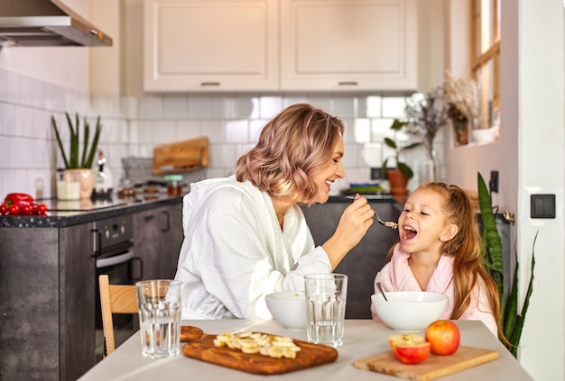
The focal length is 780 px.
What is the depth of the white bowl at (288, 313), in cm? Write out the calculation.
Opposite edges: (266, 304), (305, 304)
Actual size ≈ 8.1 cm
Size in the image = 305 - 266 = 39 px
Depth = focal length * actual size / size in the image = 780 * 8.1 / 39 = 162.0 cm
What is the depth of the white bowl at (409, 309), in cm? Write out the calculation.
Opposite edges: (371, 305), (448, 305)
Actual size ≈ 15.4 cm
Size in the image = 448 - 371 = 77 px
Depth = focal length * actual size / size in the image = 780 * 15.4 / 77 = 156.0 cm
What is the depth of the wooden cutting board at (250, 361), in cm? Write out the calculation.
Opposite edges: (182, 352), (336, 359)
Actual size ≈ 26.1 cm
Size in the image = sqrt((336 - 182)^2 + (359 - 352)^2) = 154 px
Depth = focal length * actual size / size in the image = 780 * 26.1 / 154 = 132.2 cm
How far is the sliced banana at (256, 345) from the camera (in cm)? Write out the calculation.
Opposite edges: (216, 336), (300, 350)
Actual size ≈ 15.0 cm
Size in the image = sqrt((300 - 216)^2 + (350 - 336)^2) = 85 px
Depth = focal length * actual size / size in the image = 780 * 15.0 / 85 = 137.6 cm
